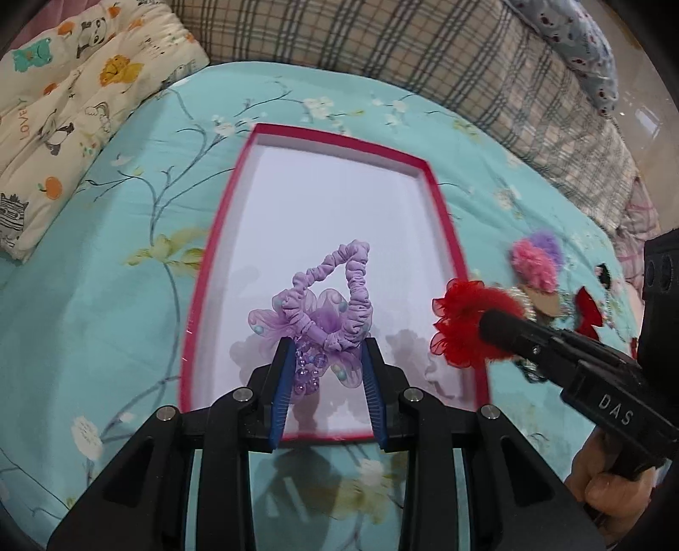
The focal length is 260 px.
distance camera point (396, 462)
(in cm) I'd estimate 14.1 cm.
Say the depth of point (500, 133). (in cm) 38.5 cm from the camera.
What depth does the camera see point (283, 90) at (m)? It's 0.295 m away.
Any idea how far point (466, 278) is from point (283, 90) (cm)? I'd say 33.3 cm.
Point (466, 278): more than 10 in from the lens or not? no
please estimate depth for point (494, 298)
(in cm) It's about 13.1 cm away.
